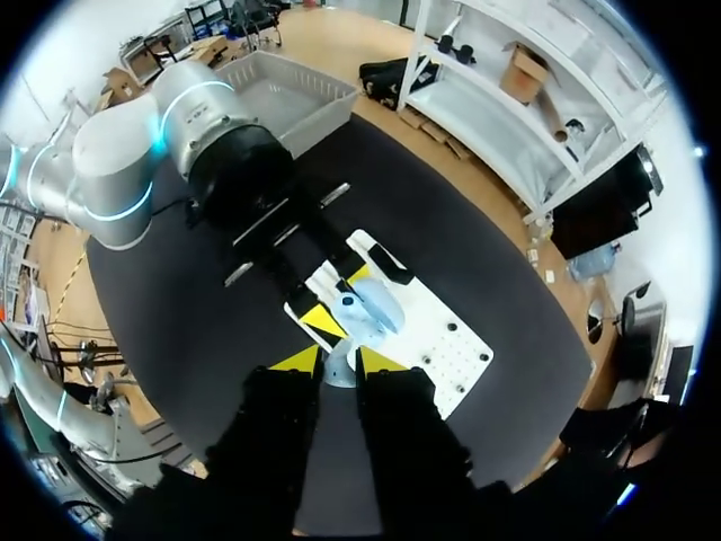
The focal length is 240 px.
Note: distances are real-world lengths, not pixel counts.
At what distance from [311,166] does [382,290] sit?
11.46 inches

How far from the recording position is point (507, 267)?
0.349m

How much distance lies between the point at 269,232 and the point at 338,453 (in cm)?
32.3

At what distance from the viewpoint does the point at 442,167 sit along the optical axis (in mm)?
1244

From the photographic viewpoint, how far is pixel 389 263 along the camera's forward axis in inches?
12.27

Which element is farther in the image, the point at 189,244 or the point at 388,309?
the point at 189,244

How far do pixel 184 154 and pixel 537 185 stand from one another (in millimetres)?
1684

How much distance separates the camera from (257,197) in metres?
0.137

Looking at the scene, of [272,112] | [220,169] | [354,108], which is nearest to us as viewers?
[220,169]

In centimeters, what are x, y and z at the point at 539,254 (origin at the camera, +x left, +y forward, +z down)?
(-120.9, 113.9, -5.4)

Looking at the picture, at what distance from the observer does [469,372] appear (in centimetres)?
30.1

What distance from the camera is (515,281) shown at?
1.126 feet

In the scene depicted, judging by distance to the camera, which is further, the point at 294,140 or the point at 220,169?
the point at 294,140

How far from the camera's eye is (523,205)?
1214 mm

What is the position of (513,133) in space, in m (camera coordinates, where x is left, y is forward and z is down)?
(-1.163, 1.178, -0.904)

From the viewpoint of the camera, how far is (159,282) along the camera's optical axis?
0.313 m

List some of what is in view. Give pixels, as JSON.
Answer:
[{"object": "pale earbud", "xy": [339, 370]}]

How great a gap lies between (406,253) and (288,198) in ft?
0.709
